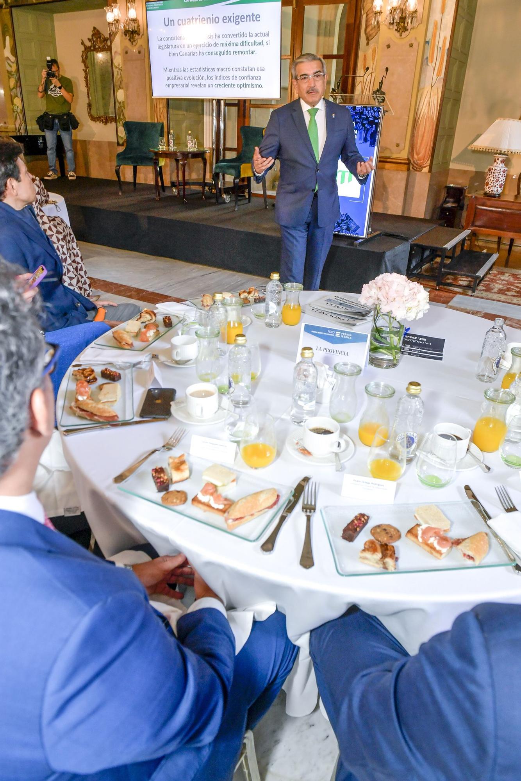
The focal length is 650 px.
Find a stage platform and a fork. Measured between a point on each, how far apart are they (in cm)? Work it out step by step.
Stage platform: at (222, 230), depth ≈ 380.7 cm
Fork: at (307, 513), depth ≈ 116.1 cm
Gap in the image plane ≈ 119.9 cm
Depth gap = 380.7 - 116.1 = 264.6 cm
Total distance = √(gap in the image plane² + depth gap²) = √(119.9² + 264.6²) = 290.5 cm
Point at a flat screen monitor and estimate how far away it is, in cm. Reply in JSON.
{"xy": [348, 182], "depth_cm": 356.0}
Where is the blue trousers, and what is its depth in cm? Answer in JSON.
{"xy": [305, 250], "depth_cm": 303.9}
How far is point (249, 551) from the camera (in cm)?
110.8
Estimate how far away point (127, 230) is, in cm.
425.3
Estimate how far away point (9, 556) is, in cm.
84.4
